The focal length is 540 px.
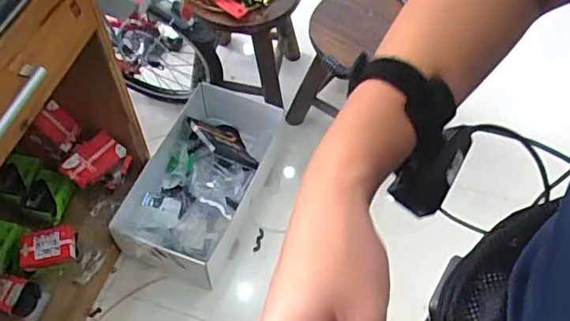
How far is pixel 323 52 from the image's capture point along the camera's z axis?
52.43 inches

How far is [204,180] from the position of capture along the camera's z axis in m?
1.426

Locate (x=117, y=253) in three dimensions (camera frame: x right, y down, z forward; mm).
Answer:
(-437, 242, 1397)

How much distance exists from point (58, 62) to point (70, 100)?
0.187m

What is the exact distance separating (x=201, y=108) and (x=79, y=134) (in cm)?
35.2

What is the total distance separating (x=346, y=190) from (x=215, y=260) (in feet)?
3.823

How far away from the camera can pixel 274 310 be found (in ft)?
0.902

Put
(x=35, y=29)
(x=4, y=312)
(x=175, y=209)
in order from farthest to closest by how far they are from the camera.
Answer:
(x=175, y=209)
(x=4, y=312)
(x=35, y=29)

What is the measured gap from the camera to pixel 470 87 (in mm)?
366

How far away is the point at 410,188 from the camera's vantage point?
1.181 ft

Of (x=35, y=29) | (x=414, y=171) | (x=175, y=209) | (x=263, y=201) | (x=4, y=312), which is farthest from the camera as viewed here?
(x=263, y=201)

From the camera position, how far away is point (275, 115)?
1531mm

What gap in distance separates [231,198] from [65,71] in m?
0.562

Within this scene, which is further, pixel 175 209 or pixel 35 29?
pixel 175 209

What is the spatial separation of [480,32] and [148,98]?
144.3cm

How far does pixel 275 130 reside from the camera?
1509 millimetres

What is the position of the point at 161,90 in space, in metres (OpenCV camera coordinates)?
(-0.378, -0.214, 1.642)

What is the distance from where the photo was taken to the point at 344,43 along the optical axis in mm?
1367

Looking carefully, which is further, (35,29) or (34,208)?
(34,208)

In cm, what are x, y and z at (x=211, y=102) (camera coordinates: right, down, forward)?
(-21.1, -16.6, 152.9)

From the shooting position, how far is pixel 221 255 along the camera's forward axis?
1423mm

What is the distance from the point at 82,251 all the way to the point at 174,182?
0.283 m

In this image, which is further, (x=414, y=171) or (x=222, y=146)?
(x=222, y=146)
